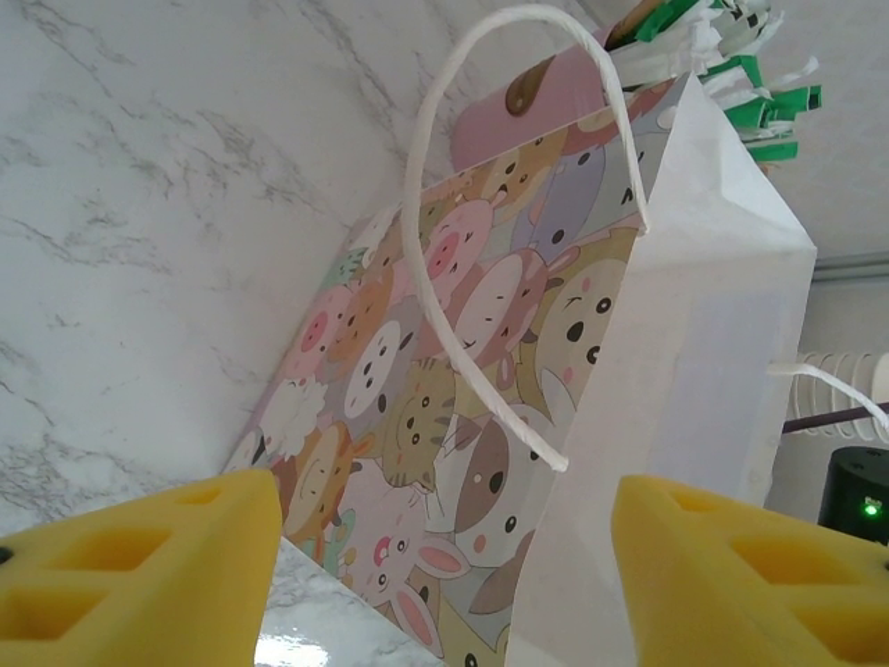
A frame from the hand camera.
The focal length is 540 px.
the bag at pixel 418,480 separation from fingertips (centimeters): 10.1
the white loop handle at pixel 495,403 separation from fingertips (centimeters): 4.1
